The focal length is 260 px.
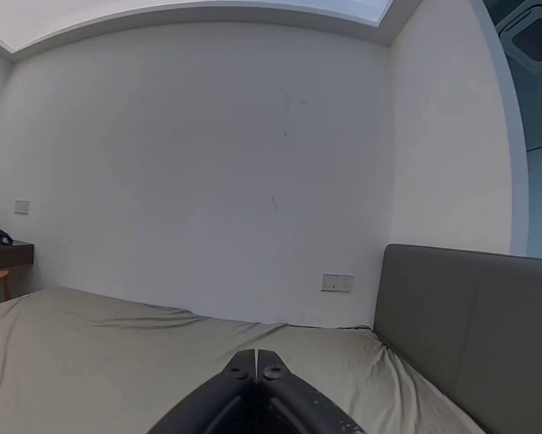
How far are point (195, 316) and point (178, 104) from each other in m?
1.212

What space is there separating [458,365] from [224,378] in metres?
0.916

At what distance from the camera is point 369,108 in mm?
1453

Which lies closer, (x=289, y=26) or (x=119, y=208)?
(x=119, y=208)

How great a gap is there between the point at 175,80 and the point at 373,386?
72.61 inches

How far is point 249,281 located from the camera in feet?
4.480

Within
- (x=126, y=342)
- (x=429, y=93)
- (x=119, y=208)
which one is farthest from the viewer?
(x=119, y=208)

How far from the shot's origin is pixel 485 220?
0.709 meters

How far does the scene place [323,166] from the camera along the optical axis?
1.418 metres

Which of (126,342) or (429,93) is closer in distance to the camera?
(126,342)

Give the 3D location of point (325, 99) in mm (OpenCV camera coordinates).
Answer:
(325, -699, 1445)

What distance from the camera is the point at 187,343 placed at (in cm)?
95.5

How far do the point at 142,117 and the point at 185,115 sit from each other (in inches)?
10.91

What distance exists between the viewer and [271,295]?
4.480 ft

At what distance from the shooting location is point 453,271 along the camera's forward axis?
0.760 m

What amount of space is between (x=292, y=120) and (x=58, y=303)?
164.6cm

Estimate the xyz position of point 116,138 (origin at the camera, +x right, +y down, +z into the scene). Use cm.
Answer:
(-94.0, -50.0, 138.2)

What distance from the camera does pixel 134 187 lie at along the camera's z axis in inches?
53.91

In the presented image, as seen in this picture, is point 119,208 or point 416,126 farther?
point 119,208

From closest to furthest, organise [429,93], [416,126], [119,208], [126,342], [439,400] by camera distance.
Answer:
[439,400] → [126,342] → [429,93] → [416,126] → [119,208]

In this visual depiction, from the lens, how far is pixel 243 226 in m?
1.381

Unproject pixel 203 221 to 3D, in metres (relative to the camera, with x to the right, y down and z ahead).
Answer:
(-0.362, 0.023, 1.374)

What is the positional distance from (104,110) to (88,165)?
0.372 metres
